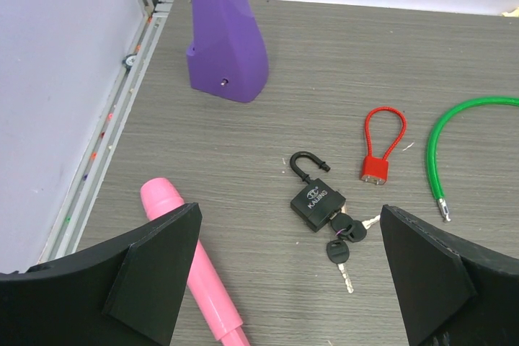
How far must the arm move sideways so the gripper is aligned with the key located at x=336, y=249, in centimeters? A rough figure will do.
Right 5 cm
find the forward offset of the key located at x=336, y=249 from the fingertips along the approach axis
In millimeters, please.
93 mm
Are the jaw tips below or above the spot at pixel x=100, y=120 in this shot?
Below
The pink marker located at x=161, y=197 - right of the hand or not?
Nope
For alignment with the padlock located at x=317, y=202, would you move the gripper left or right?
Right
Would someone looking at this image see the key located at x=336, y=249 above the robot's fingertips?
Nope
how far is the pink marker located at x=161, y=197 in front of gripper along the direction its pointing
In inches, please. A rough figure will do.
5 in
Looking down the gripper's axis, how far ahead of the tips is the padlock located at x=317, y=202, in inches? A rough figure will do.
6 in
